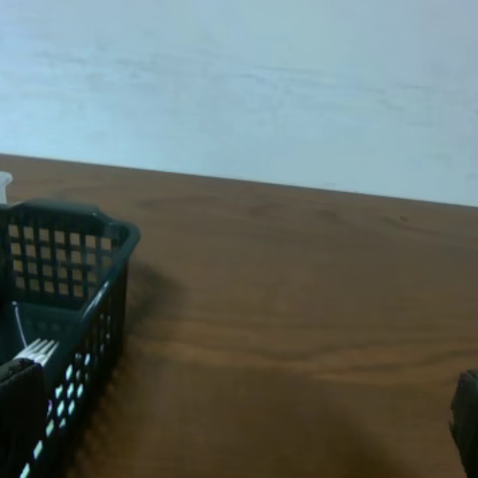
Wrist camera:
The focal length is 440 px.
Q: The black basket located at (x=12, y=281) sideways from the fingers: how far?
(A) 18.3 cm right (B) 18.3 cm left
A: B
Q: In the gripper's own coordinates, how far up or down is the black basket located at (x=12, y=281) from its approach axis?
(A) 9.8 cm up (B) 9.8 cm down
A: B
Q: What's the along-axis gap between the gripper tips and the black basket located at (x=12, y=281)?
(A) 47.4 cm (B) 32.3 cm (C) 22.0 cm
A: C
